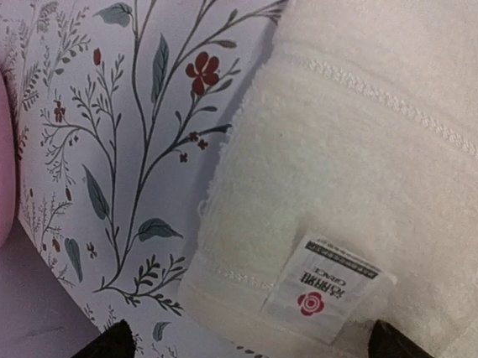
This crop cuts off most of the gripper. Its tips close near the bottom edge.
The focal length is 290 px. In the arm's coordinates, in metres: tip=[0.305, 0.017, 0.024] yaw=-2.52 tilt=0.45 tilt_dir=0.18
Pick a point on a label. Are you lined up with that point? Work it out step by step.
Label: at (324, 281)
Spot straight below the gripper: (266, 319)
Error right in the picture: about 0.021 m
Error up in the picture: about 0.023 m
Picture right, in the arm's axes = (cos(yaw), sin(yaw)) = (cos(-2.52), sin(-2.52)) = (-0.813, -0.582)
Picture up, in the arm's axes = (-sin(yaw), cos(yaw)) = (0.582, -0.813)
Move = error right * picture right + error up * picture up = 0.021 * (-0.813, -0.582) + 0.023 * (0.582, -0.813) = (-0.004, -0.031) m
Target = tip + move = (0.305, 0.017) + (-0.004, -0.031) = (0.301, -0.014) m
Length of the move = sqrt((-0.004)^2 + (-0.031)^2) = 0.031 m
Lined up (within 0.02 m)? 0.031 >= 0.02, so no
